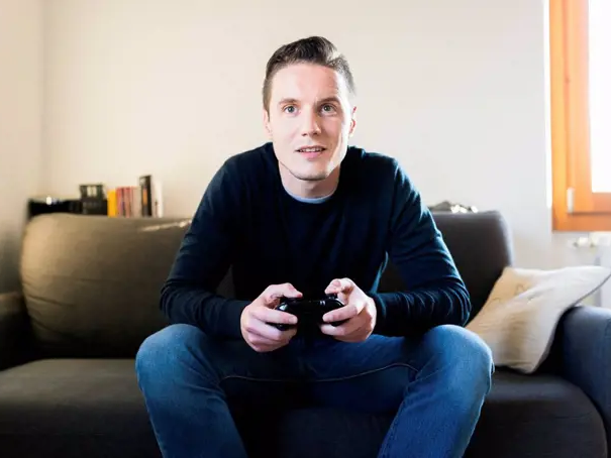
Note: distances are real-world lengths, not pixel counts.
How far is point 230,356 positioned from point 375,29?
5.46 feet

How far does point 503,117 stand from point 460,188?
0.32 m

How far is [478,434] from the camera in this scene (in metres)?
1.46

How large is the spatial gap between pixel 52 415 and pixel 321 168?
0.83 meters

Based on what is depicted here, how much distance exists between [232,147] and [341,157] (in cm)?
115

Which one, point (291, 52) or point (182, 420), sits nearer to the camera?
point (182, 420)

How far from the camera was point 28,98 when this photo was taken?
2434 mm

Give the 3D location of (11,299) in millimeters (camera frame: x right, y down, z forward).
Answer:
(-922, 220, 2041)

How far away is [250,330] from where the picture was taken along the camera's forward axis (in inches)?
48.2

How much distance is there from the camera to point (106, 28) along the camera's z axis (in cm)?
257

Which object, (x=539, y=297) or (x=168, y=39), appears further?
(x=168, y=39)

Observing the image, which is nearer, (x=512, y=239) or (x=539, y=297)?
(x=539, y=297)

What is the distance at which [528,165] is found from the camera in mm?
2555

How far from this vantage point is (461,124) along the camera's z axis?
257cm

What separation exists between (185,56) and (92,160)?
1.79ft

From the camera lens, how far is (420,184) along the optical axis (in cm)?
255

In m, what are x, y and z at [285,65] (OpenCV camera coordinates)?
(-0.05, -0.37, 1.47)

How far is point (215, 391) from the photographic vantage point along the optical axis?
1255mm

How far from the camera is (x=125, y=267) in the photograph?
209 cm

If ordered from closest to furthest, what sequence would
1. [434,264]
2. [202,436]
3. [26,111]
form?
[202,436] < [434,264] < [26,111]

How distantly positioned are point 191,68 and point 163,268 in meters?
0.89

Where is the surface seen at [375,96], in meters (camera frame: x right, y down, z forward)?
(0.27, -0.52, 2.56)

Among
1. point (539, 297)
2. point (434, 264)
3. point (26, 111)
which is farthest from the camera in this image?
point (26, 111)
